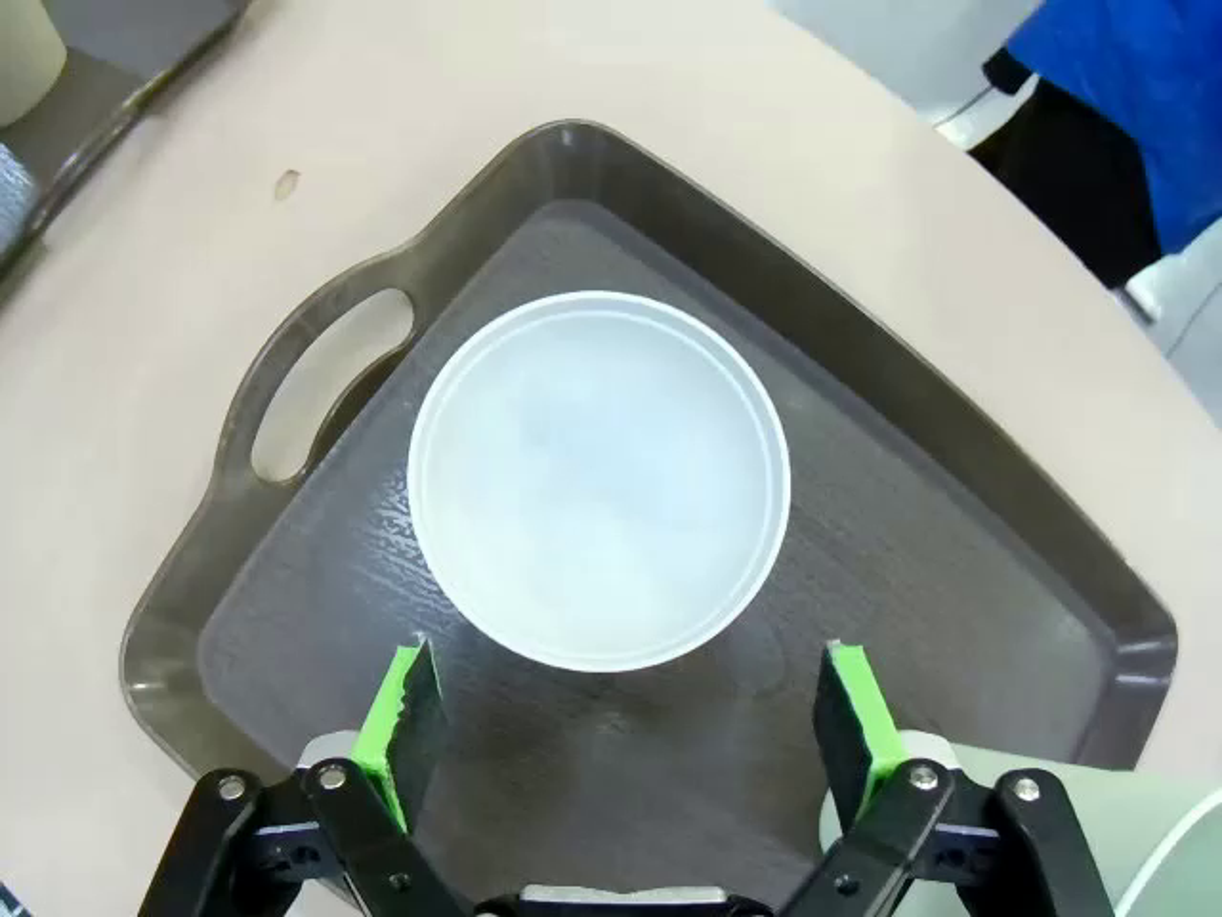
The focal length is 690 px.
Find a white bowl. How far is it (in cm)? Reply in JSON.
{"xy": [594, 476], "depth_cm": 24.5}
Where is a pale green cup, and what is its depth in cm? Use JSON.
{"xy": [1138, 841], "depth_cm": 9.8}
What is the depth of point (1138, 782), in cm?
11.9
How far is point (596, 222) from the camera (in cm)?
27.1
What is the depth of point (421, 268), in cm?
23.9
